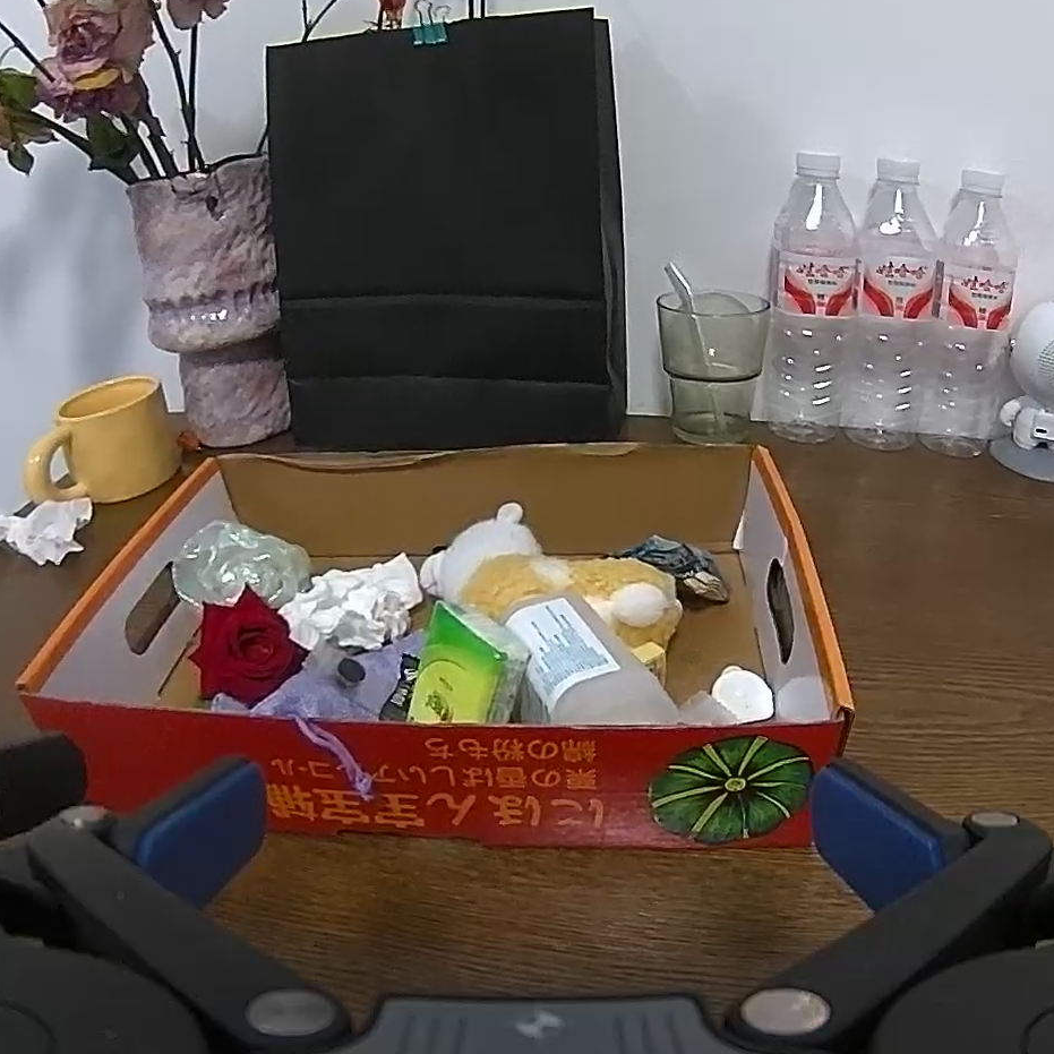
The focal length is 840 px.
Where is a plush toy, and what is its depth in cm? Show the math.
Position in the image: (631, 596)
Endpoints: (476, 570), (681, 614)
Size in the image = sqrt((681 - 476)**2 + (614 - 570)**2) = 210 px
Real size ~ 9.7 cm
Distance from the camera = focal length * real size / size in the image = 840 * 9.7 / 210 = 38.8 cm
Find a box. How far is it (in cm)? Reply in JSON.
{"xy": [417, 503], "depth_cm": 49.4}
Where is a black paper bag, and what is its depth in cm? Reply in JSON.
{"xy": [442, 181], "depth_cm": 53.6}
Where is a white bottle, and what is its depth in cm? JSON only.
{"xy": [813, 232], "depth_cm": 56.0}
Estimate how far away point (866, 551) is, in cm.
49.8
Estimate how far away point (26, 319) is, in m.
0.798
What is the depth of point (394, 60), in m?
0.505
